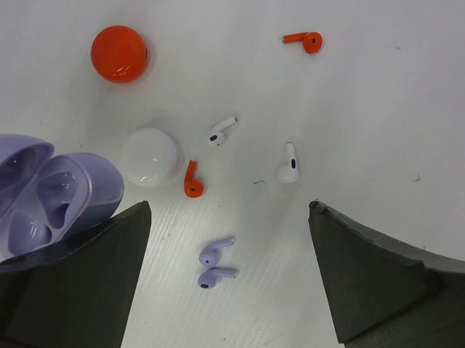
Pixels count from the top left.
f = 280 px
<question>Suppose a sheet of paper hides the photo's left half. Would most of the lavender charging case at pixel (59, 196) be hidden?</question>
<answer>Yes</answer>
<question>Scanning sideways across the image, starting from which edge, left or right, would the lavender charging case at pixel (59, 196) turn up sooner?</question>
<answer>Left</answer>
